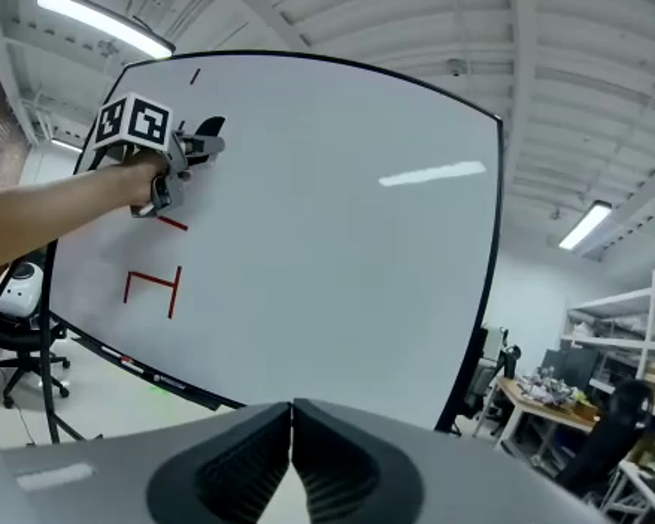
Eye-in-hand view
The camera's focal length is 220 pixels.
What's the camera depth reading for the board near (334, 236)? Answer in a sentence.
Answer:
The range from the camera to the board near (334, 236) is 45.8 cm.
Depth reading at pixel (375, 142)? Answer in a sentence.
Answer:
From the viewpoint of this photo, pixel (375, 142) is 48.4 cm away.
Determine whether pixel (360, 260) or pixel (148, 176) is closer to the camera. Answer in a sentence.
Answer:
Checking pixel (360, 260) against pixel (148, 176), the one with less depth is pixel (148, 176).
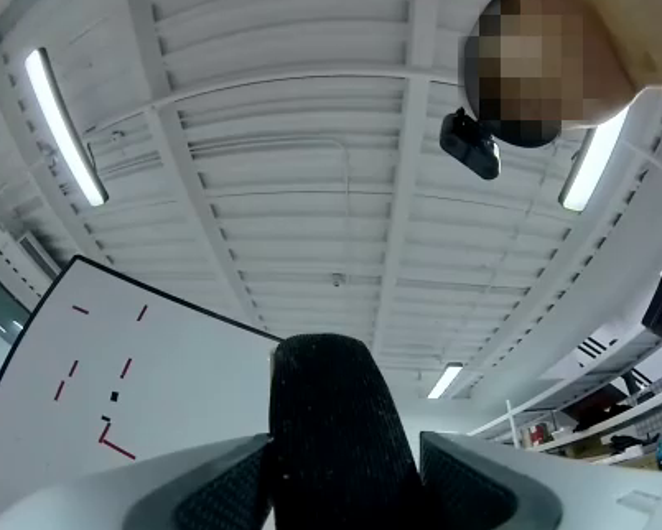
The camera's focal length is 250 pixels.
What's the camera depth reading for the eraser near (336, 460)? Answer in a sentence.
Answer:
The range from the camera to the eraser near (336, 460) is 8.4 cm.
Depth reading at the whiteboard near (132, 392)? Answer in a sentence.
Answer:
From the viewpoint of this photo, the whiteboard near (132, 392) is 56.7 cm away.
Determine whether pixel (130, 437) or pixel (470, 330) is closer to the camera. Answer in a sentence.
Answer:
Checking pixel (130, 437) against pixel (470, 330), the one with less depth is pixel (130, 437).
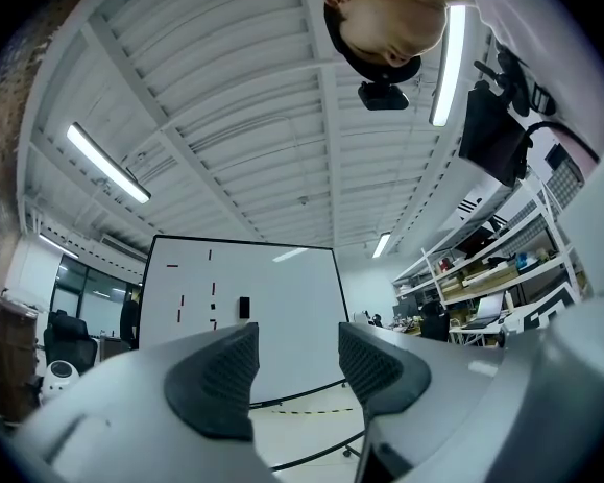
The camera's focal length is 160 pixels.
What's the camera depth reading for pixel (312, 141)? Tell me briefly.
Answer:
The range from the camera to pixel (312, 141) is 162.5 cm.
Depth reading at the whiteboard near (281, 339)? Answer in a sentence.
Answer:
From the viewpoint of this photo, the whiteboard near (281, 339) is 74.2 cm away.
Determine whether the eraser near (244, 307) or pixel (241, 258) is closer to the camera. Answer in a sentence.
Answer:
Checking the eraser near (244, 307) against pixel (241, 258), the one with less depth is the eraser near (244, 307).
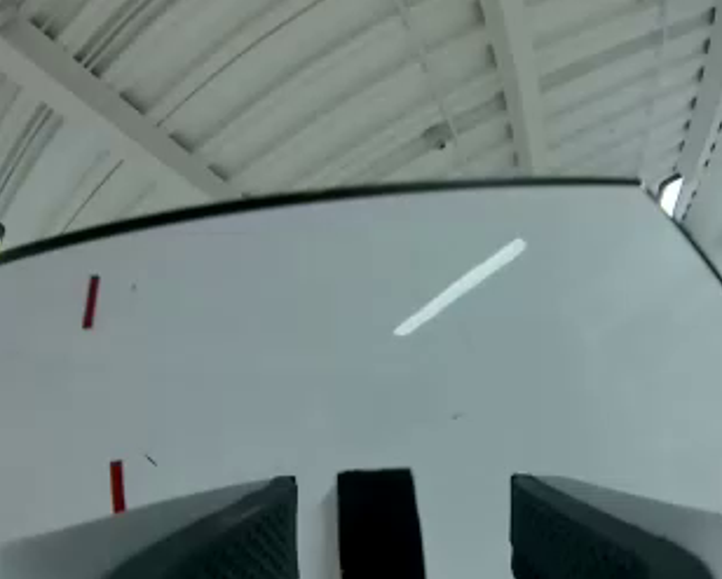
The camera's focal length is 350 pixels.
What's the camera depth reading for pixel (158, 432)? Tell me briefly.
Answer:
The range from the camera to pixel (158, 432) is 25.1 cm.
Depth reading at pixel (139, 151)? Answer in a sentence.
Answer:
From the viewpoint of this photo, pixel (139, 151) is 130.5 cm away.
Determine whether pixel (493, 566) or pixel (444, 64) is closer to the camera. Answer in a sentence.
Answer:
Checking pixel (493, 566) against pixel (444, 64), the one with less depth is pixel (493, 566).
